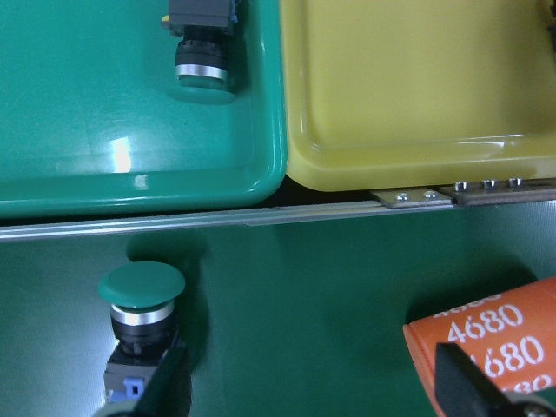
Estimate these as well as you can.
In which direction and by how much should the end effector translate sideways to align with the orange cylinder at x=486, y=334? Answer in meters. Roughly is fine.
right 0.10 meters
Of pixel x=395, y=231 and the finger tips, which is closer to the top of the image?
pixel x=395, y=231
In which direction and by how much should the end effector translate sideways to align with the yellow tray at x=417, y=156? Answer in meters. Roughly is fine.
right 0.07 meters
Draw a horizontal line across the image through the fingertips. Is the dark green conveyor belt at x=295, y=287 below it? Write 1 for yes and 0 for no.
0
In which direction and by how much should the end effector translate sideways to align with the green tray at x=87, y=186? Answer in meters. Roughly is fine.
left 0.13 meters
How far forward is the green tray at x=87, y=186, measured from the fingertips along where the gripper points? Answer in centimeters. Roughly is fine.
approx. 10 centimeters
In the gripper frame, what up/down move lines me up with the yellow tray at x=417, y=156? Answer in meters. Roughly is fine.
up 0.08 meters
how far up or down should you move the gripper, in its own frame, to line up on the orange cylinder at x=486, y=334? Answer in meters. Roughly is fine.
down 0.02 meters
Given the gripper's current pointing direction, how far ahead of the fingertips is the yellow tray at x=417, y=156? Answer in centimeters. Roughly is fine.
approx. 9 centimeters
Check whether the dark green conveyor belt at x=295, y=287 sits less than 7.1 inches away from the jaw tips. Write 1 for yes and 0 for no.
1
